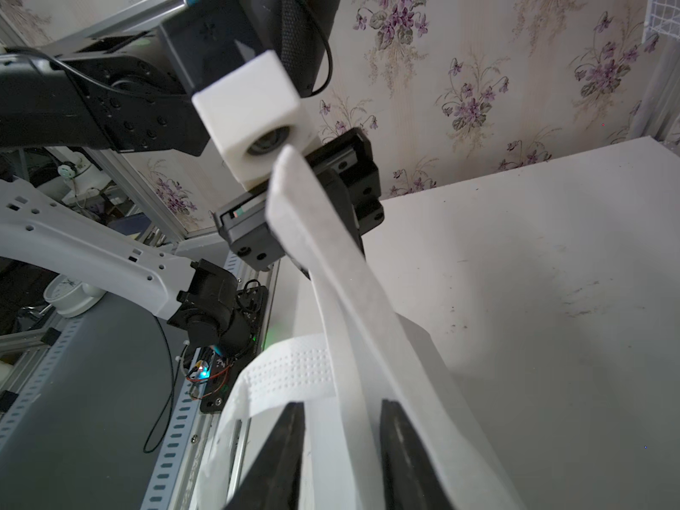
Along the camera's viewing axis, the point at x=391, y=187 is 0.648 metres out.
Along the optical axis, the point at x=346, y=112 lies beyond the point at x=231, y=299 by 0.140 metres.
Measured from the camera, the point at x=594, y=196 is 0.467 metres away.
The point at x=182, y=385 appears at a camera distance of 0.458 metres.
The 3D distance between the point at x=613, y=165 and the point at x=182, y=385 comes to 0.801 metres.
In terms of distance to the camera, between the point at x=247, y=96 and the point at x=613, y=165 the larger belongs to the point at x=613, y=165.
